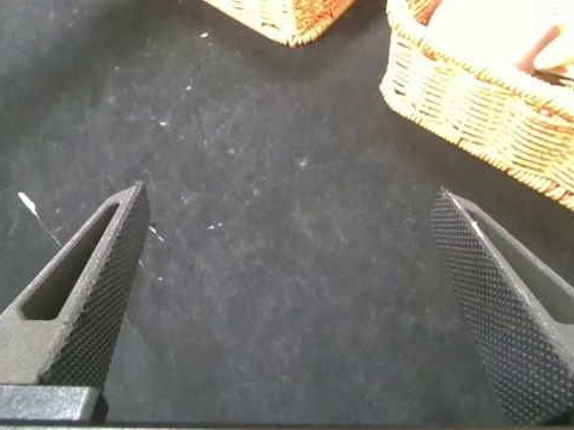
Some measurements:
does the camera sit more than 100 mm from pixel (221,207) Yes
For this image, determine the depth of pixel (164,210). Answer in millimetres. ~269 mm
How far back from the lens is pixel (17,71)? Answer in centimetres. ~35.6 cm
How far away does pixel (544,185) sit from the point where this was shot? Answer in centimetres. ~22.7 cm
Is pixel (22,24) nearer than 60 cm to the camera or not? Yes
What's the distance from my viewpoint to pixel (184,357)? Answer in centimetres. ~22.7 cm
